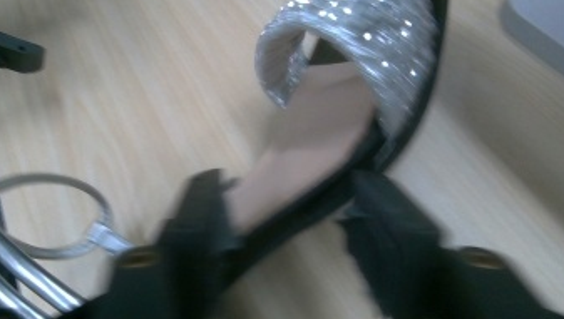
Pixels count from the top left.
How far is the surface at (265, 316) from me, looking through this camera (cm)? 16.0 cm.
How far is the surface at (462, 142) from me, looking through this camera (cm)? 17.8 cm.
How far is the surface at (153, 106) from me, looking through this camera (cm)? 21.8 cm.
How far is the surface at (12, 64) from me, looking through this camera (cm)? 20.0 cm.
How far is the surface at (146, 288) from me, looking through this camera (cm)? 5.9 cm.
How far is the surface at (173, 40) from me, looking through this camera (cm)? 23.5 cm.
